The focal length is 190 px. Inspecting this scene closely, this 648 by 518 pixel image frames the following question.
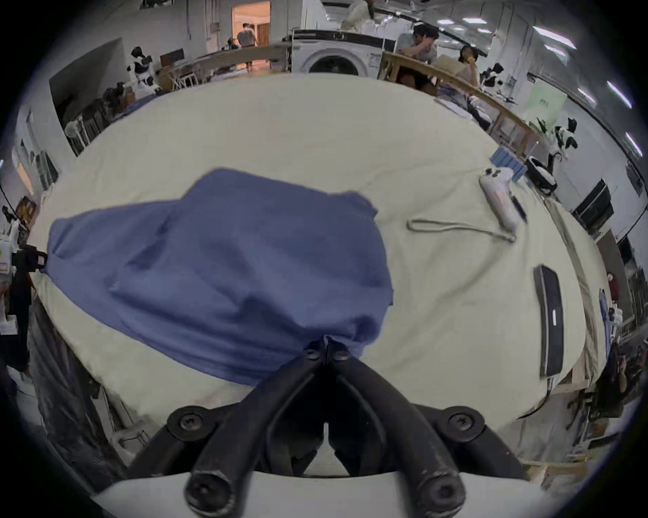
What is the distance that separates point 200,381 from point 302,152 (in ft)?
0.871

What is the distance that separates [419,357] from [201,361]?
15.7cm

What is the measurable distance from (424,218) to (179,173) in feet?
1.027

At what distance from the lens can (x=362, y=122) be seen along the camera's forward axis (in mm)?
297

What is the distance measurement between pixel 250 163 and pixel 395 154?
0.665 feet

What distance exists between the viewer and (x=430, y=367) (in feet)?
0.390

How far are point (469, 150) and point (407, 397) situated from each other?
0.493 m

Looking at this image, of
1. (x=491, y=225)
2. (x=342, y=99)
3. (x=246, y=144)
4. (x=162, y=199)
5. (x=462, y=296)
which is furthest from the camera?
(x=342, y=99)

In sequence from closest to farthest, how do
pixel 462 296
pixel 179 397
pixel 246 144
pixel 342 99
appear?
pixel 179 397, pixel 462 296, pixel 246 144, pixel 342 99

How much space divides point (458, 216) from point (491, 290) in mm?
97

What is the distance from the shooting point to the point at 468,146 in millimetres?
334

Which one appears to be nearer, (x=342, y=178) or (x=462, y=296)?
(x=462, y=296)

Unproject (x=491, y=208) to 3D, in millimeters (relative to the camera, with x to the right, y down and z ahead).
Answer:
(257, -78, 219)

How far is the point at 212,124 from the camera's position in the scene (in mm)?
276

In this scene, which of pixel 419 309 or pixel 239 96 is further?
pixel 239 96

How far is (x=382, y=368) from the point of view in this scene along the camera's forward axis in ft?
0.391

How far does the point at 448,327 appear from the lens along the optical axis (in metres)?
0.135

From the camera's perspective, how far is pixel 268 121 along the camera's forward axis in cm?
27.6

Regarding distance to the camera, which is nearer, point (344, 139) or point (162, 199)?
point (162, 199)

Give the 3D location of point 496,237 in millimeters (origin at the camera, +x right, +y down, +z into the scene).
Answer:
(229, -28, 190)

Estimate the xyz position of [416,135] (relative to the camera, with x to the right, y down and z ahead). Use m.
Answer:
(0.178, -0.237, 0.298)

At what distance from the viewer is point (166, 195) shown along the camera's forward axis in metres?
0.182

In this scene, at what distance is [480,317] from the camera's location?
5.46 inches
